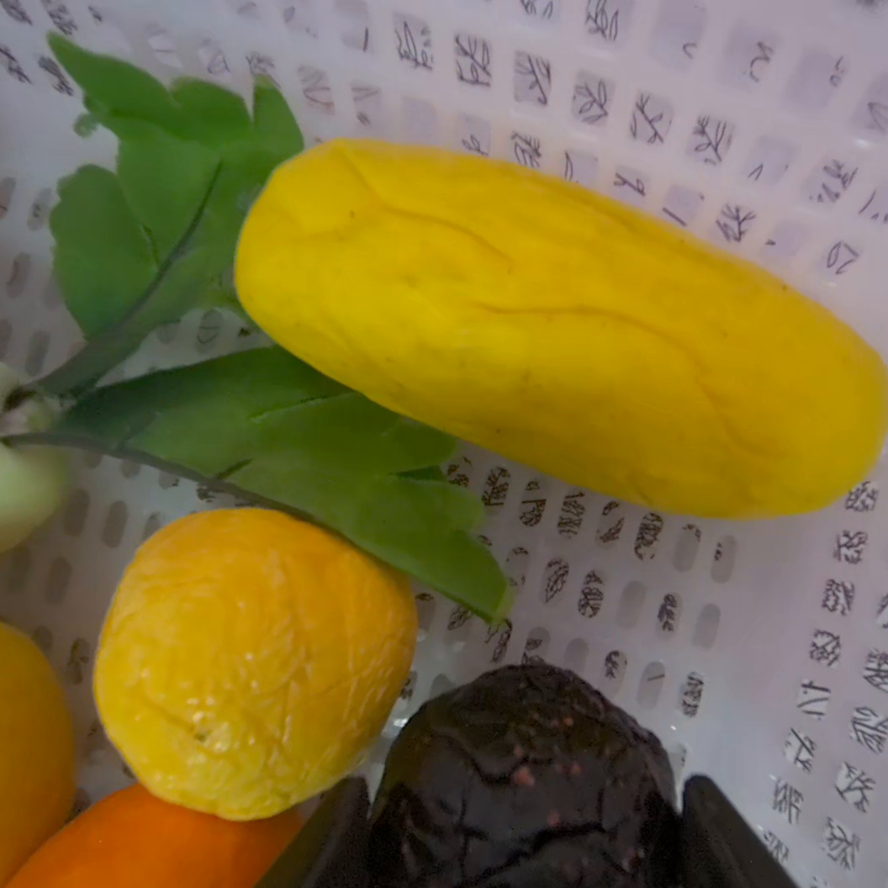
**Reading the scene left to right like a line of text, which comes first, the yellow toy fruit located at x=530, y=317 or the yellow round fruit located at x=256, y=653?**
The yellow round fruit

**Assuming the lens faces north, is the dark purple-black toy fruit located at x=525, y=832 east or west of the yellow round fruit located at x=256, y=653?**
East

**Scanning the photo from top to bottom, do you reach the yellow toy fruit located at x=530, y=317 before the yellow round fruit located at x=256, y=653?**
Yes

